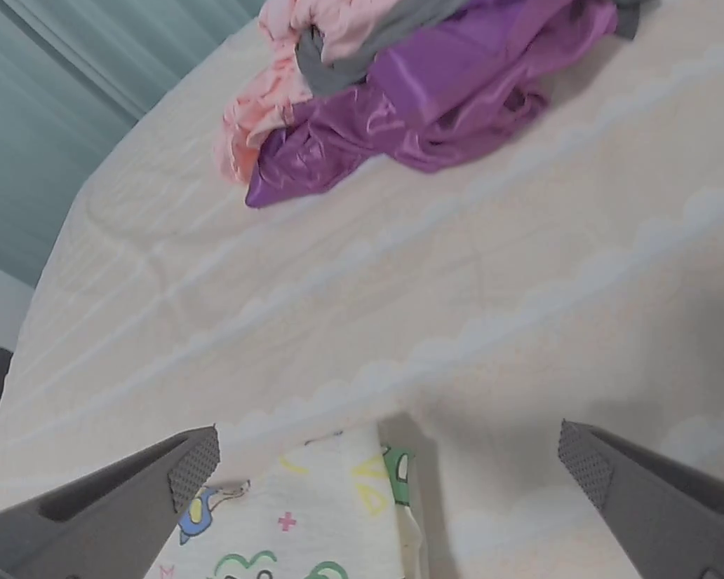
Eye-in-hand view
How far off is point x=141, y=48 from whoever took this picture in m?
Answer:
Roughly 1.091 m.
Measure point x=271, y=18 to point x=237, y=113, straight line. (Unit: m)
Answer:
My estimate is 0.121 m.
is point x=213, y=512 further away than 0.099 m from cam
Write 1 for yes and 0 for no.
Answer:
1
Please compute the straight-line distance between point x=85, y=206 and point x=436, y=547. (Unit: m)
Answer:
Roughly 1.178 m.
Is point x=271, y=18 more in the foreground than point x=237, y=113? Write 1 for yes and 0 for no.
Answer:
1
